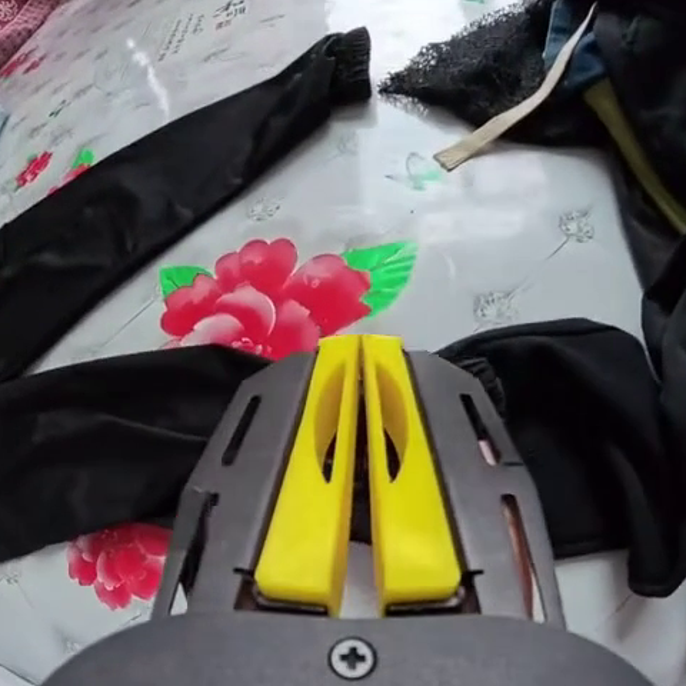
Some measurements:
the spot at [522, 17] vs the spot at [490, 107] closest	The spot at [490, 107]
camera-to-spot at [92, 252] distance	39.9 cm
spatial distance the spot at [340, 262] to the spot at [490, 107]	23.4 cm
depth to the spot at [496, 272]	31.4 cm
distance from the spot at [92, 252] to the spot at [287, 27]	45.0 cm
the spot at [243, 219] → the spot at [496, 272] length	24.1 cm
